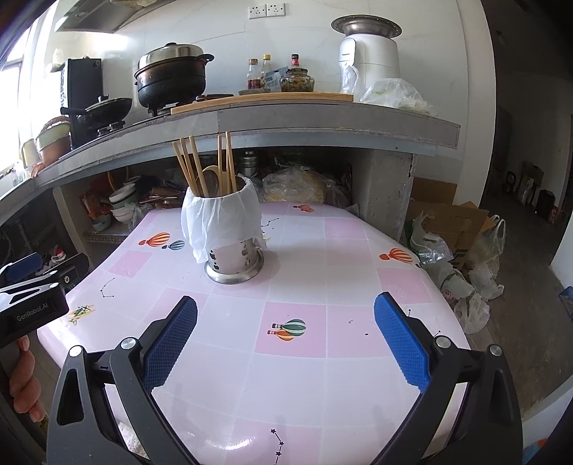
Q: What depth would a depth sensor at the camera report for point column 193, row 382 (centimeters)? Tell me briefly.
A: Roughly 22.3 cm from the viewpoint.
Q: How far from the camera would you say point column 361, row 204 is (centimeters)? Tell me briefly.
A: 66.1 cm, roughly.
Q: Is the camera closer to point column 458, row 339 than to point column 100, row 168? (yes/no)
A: Yes.
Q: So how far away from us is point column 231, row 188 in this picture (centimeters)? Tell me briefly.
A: Roughly 36.2 cm from the viewpoint.
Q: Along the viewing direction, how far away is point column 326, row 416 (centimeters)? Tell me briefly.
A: Looks like 18.8 cm.
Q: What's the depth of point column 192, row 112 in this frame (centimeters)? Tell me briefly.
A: Roughly 43.1 cm from the viewpoint.
